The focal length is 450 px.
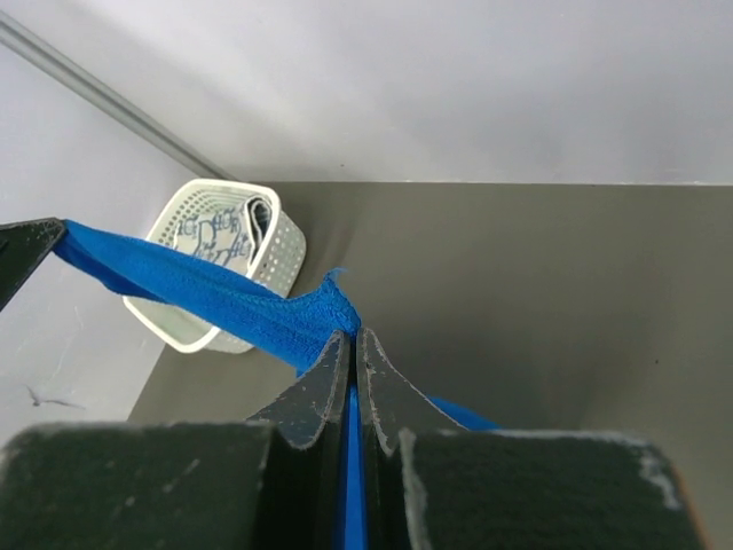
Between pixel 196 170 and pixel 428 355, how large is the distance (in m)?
0.59

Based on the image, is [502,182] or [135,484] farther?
[502,182]

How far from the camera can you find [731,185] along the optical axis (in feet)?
1.13

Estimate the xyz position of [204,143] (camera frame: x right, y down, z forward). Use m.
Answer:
(-0.269, -0.224, 0.742)

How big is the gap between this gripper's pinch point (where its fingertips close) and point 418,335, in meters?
0.32

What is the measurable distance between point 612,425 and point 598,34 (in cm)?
26.5

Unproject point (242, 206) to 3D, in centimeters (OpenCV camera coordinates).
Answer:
(-17.6, -10.2, 63.6)

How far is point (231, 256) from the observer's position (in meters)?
0.63

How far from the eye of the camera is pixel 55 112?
2.174ft

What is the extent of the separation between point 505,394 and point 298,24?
1.180 ft

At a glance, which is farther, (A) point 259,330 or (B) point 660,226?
(B) point 660,226

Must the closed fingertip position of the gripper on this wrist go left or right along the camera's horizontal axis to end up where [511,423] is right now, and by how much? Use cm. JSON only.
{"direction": "right", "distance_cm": 12.3}

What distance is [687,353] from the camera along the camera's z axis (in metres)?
0.32

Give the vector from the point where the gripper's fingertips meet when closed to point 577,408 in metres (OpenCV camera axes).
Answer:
(0.166, 0.079, 0.193)

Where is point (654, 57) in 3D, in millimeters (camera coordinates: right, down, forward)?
(178, -137, 275)

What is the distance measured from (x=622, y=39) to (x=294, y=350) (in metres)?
0.27

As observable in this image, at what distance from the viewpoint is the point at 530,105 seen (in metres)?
0.36

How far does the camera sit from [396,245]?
1.745 feet

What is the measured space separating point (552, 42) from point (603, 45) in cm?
3.1

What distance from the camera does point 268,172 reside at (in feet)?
2.44

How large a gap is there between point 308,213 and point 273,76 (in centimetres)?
23.2

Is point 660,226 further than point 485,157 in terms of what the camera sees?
No

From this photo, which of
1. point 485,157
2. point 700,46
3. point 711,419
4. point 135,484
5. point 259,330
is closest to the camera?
point 135,484

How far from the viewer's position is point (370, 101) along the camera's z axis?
0.44m

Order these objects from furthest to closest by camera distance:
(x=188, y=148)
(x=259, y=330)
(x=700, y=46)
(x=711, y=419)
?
(x=188, y=148) > (x=711, y=419) > (x=700, y=46) > (x=259, y=330)

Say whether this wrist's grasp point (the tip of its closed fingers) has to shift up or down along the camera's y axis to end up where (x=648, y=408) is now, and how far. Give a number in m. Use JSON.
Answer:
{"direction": "down", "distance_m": 0.072}

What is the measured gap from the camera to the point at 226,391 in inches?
23.99
